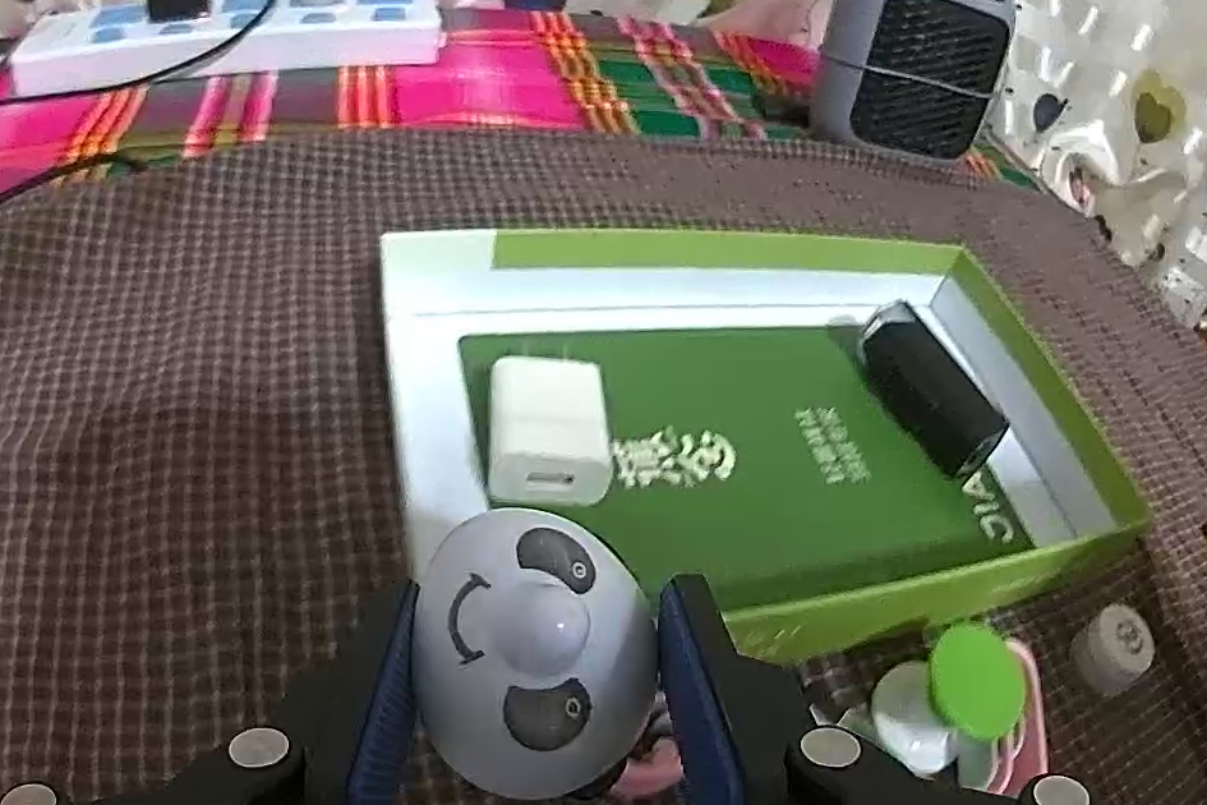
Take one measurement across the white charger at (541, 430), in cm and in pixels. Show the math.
Real size ≈ 3.3 cm
Opposite edges: (489, 429), (609, 433)
Size in pixels = √((609 - 489)² + (433 - 429)²) = 120 px
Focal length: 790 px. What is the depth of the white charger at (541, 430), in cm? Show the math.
Distance = focal length · real size / size in pixels = 790 · 3.3 / 120 = 21.7 cm
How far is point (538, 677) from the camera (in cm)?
10.1
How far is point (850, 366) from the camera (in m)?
0.280
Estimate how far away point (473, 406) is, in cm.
24.1
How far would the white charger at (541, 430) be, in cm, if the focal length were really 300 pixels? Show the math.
Distance = focal length · real size / size in pixels = 300 · 3.3 / 120 = 8.2 cm
